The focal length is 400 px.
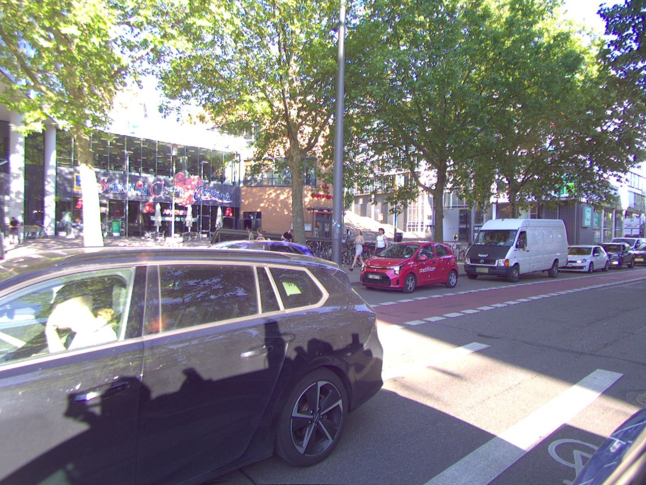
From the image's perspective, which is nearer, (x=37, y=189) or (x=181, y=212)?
(x=37, y=189)

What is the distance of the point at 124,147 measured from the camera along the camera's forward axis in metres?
37.4

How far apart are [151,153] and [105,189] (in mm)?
12258

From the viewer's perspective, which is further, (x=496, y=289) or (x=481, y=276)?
(x=481, y=276)

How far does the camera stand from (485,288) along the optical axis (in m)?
12.7

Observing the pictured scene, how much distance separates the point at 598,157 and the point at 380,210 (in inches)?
2062

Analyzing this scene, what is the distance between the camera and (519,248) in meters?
15.9

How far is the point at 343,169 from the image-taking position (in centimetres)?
1872

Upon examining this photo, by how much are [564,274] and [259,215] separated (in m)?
35.1

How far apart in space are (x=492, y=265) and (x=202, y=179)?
3452 centimetres

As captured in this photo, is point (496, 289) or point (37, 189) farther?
point (37, 189)

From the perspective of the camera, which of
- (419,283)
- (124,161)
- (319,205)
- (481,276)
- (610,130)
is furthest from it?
(319,205)

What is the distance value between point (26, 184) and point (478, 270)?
35102 mm

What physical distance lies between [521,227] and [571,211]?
45409mm

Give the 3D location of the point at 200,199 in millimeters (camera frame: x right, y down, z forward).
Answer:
(-13389, -4468, 42758)

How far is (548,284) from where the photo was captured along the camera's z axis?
14205 millimetres

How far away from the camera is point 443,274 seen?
12.9 meters

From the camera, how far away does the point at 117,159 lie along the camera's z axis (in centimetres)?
3873

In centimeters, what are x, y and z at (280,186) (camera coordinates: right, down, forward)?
(-486, -602, 4478)

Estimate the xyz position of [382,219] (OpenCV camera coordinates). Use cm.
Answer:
(1167, -438, 7929)

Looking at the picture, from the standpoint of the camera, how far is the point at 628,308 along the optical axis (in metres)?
9.56

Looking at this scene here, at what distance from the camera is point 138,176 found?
126 feet

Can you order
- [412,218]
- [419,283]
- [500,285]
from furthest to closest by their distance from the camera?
[412,218] → [500,285] → [419,283]
